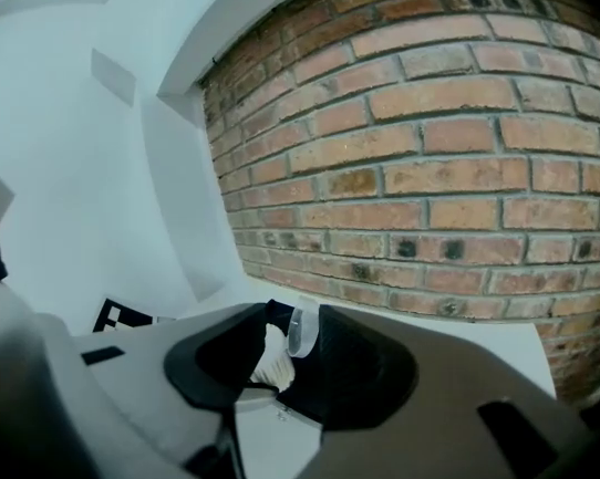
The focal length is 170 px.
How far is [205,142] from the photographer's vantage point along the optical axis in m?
0.443

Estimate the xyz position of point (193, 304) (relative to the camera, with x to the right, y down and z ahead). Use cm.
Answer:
(-33.5, 21.3, 45.9)

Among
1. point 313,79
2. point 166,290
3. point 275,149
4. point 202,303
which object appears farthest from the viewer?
point 202,303

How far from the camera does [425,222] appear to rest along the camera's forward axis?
23.0cm

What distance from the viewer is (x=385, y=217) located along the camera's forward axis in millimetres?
263

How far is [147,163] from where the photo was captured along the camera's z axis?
12.94 inches

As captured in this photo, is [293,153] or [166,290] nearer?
[293,153]

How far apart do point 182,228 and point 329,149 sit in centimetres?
44.8

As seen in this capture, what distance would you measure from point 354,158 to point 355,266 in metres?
0.204

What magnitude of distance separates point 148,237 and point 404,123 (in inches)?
24.15

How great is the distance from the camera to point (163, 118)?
33.1cm

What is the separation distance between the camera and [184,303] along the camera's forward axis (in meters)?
0.439

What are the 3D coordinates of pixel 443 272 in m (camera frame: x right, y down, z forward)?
(0.243, 0.060, 0.236)

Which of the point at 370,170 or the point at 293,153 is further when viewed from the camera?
the point at 293,153

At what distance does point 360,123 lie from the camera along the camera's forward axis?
0.225 metres

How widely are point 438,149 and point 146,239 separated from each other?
650 mm

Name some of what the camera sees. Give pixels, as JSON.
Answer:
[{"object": "lid", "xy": [301, 330]}]

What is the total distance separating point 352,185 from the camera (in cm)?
27.4
